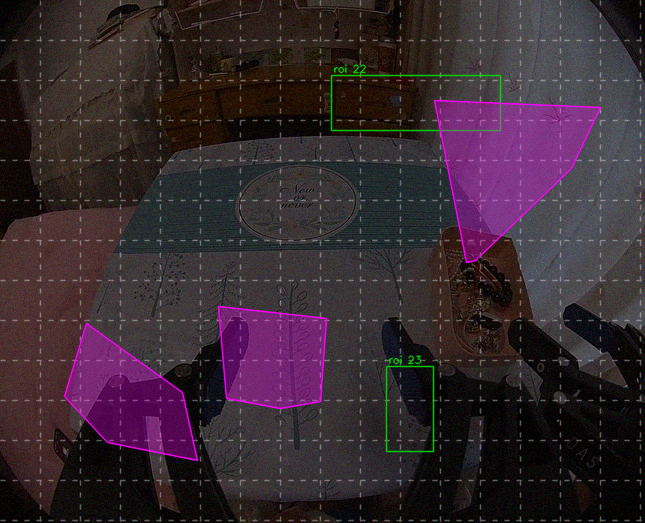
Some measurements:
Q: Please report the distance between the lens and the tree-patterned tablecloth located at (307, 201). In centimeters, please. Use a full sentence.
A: The camera sees the tree-patterned tablecloth located at (307, 201) at a depth of 40.0 cm.
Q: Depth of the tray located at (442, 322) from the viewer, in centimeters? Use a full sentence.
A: From where the picture was taken, the tray located at (442, 322) is about 23.9 cm away.
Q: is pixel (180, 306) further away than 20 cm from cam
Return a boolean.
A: true
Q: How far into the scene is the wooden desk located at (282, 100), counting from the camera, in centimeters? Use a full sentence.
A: The camera depth at the wooden desk located at (282, 100) is 89.4 cm.
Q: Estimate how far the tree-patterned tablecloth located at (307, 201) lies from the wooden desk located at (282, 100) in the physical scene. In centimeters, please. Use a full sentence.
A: In the real scene, the wooden desk located at (282, 100) and the tree-patterned tablecloth located at (307, 201) are separated by 75.3 cm, point to point.
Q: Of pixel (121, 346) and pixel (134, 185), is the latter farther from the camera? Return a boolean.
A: true
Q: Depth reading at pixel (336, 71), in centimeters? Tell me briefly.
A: Pixel (336, 71) has a depth from the camera of 93.9 cm.
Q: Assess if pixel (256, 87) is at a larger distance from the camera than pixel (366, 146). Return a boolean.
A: true
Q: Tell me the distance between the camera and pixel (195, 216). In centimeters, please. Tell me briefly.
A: Pixel (195, 216) appears at a camera distance of 38.3 cm.
